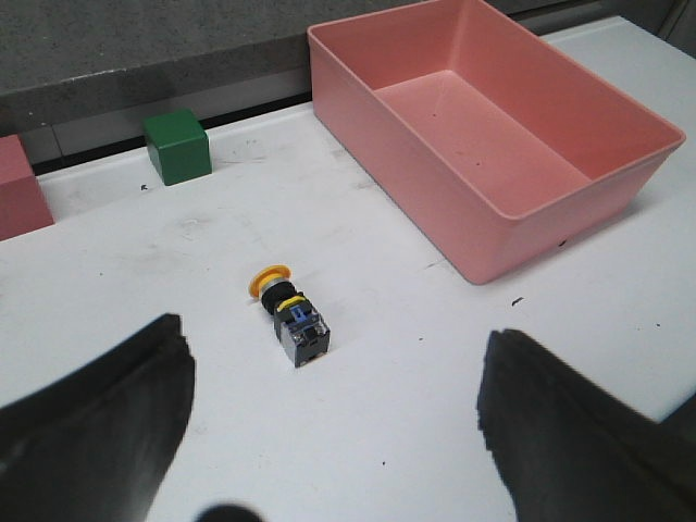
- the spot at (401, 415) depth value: 39.4 cm
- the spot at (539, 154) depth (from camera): 61.6 cm
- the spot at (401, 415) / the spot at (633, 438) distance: 33.9 cm
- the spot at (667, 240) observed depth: 54.5 cm
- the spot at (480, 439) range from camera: 38.8 cm
